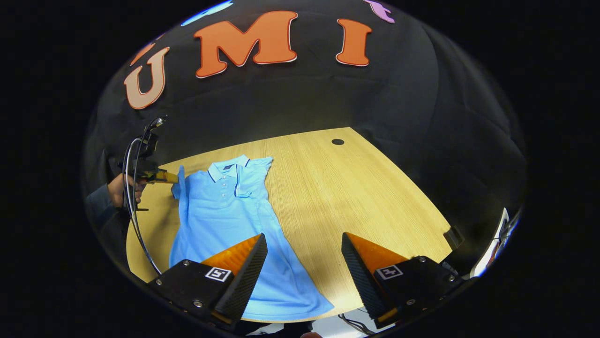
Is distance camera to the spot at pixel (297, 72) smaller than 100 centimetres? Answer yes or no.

yes

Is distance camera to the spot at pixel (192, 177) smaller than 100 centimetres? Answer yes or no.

yes

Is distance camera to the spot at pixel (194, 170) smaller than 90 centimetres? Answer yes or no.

yes

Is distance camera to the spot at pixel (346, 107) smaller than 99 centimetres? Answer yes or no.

yes

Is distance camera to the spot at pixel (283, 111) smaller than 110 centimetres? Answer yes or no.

yes

